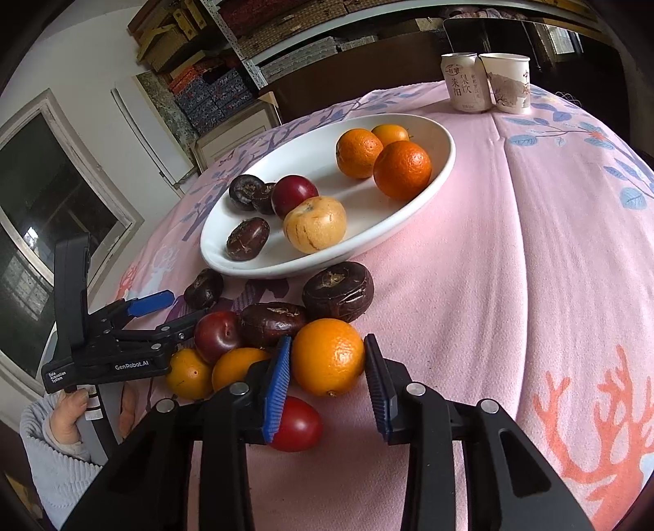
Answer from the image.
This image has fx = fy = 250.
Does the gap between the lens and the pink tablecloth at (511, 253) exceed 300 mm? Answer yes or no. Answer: no
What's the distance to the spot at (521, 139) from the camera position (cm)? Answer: around 17.2 cm
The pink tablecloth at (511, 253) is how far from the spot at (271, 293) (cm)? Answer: around 16.8 cm
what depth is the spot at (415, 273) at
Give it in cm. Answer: around 14.5 cm
